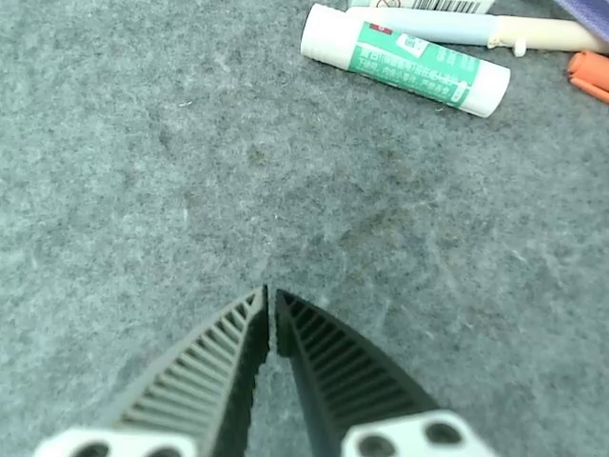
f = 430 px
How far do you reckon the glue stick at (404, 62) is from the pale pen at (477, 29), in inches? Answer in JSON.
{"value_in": 1.6}

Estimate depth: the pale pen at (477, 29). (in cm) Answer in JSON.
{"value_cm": 17.7}

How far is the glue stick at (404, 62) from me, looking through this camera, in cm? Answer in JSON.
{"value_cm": 16.4}

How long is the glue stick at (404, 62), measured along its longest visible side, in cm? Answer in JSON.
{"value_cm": 8.1}

